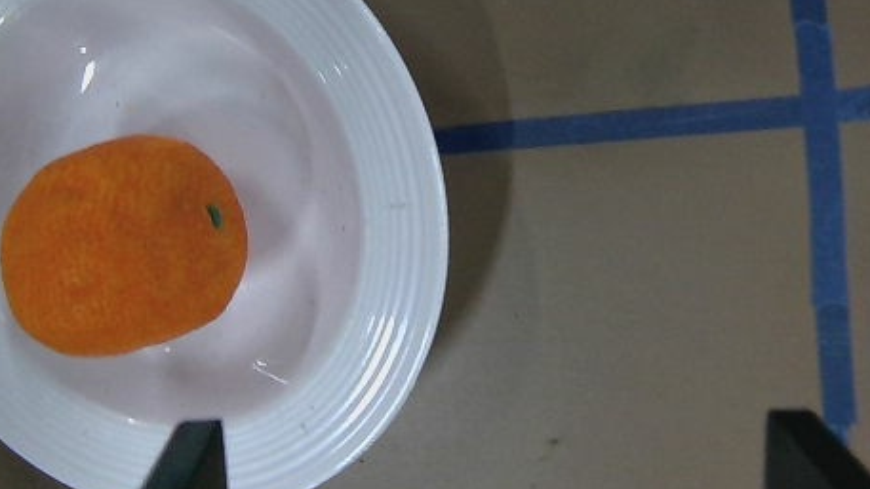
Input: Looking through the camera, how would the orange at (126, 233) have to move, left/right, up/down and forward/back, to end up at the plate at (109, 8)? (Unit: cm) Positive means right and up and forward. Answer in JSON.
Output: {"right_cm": -2, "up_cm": 7, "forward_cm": 4}
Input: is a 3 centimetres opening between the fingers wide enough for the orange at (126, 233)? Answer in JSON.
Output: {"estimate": false}
